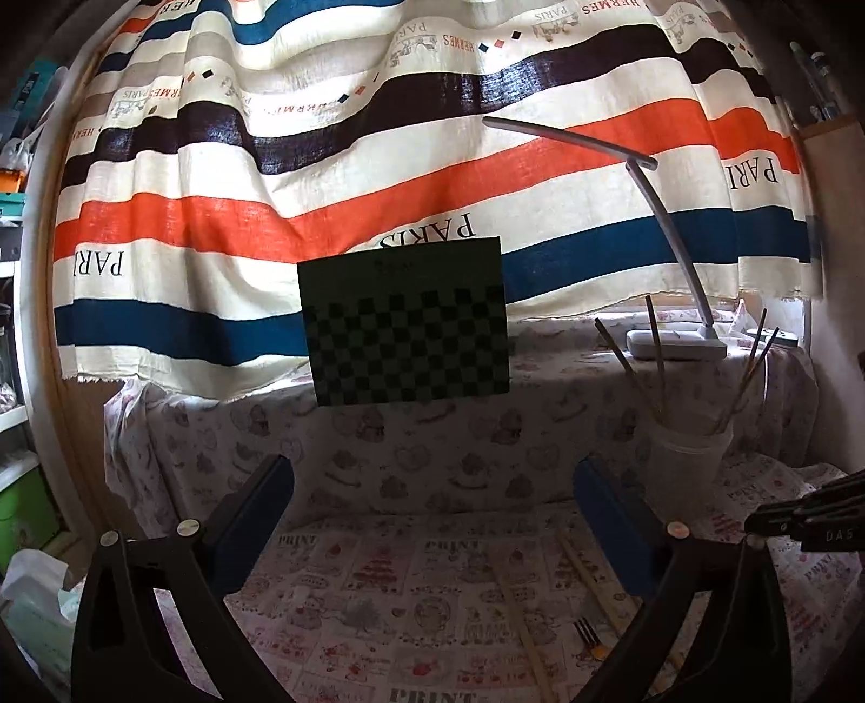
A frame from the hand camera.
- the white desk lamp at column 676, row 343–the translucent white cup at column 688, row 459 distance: 14.1 cm
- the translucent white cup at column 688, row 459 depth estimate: 22.1 cm
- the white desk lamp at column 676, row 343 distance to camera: 29.9 cm
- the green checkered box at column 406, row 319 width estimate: 17.3 cm
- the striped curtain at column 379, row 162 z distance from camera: 30.4 cm
